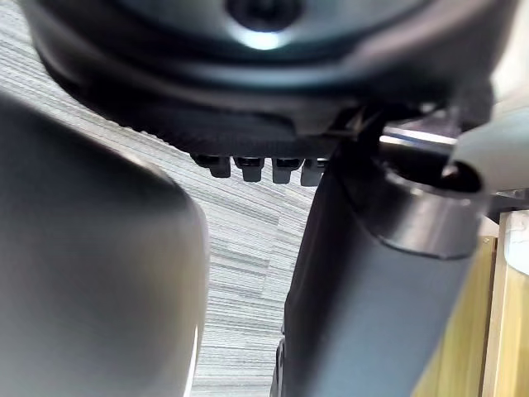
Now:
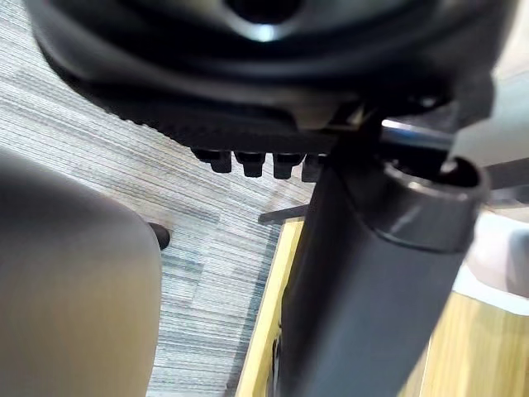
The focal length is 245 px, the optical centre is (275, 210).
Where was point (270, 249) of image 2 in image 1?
hidden
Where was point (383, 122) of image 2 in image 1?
moved
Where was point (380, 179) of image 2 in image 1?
on the gripper
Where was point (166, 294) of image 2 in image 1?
[242, 287]
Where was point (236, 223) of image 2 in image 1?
[291, 224]
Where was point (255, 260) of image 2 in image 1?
hidden
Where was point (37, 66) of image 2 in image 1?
hidden
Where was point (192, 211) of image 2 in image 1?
[258, 215]
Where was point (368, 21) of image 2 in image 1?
on the gripper
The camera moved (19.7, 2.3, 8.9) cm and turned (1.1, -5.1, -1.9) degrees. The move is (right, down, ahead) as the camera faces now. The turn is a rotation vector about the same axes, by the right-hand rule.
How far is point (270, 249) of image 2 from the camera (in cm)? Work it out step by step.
Same point in image 1: hidden, so can't triangulate
Estimated depth ≈ 62.3 cm
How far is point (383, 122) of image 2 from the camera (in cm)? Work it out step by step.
Same point in image 1: it moved, so can't triangulate
Estimated depth ≈ 4.5 cm
